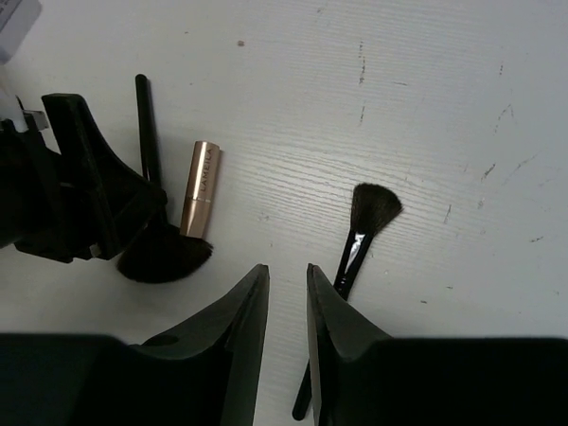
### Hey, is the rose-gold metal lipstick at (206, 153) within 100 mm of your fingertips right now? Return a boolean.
false

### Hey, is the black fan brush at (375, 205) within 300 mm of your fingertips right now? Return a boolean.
true

